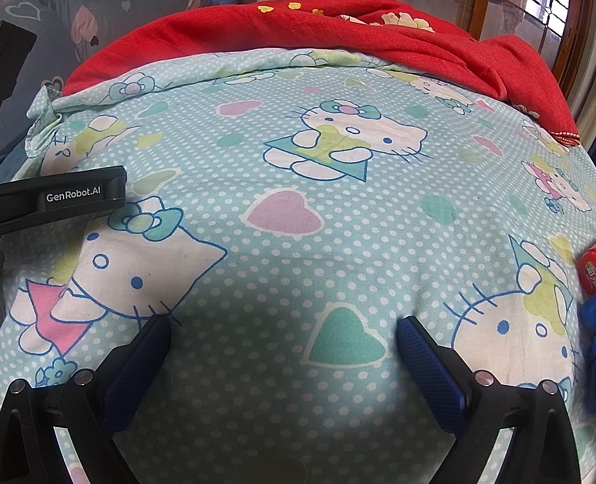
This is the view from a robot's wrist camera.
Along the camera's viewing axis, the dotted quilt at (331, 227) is 13.4cm out.
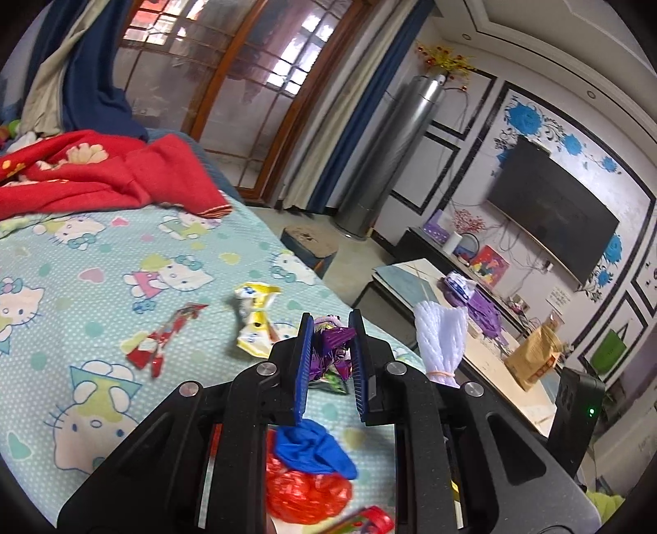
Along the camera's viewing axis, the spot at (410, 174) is 242.6cm out.
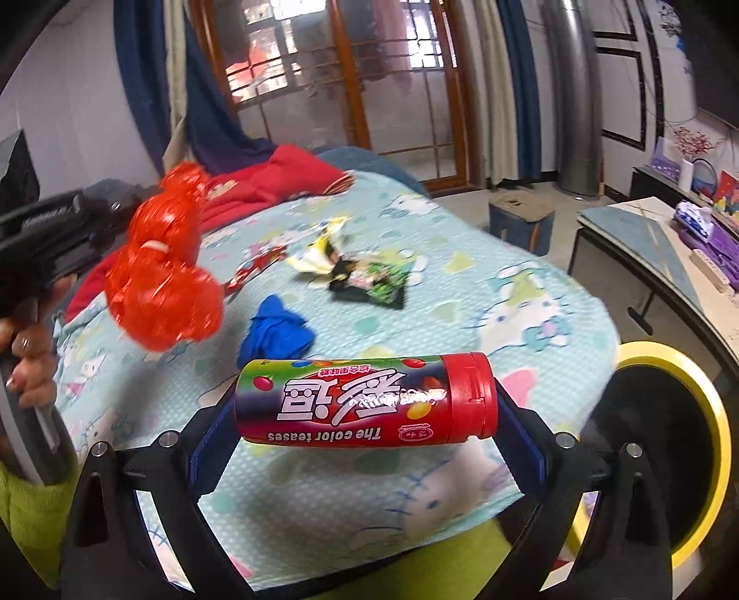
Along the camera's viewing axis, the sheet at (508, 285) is 25.3cm out.
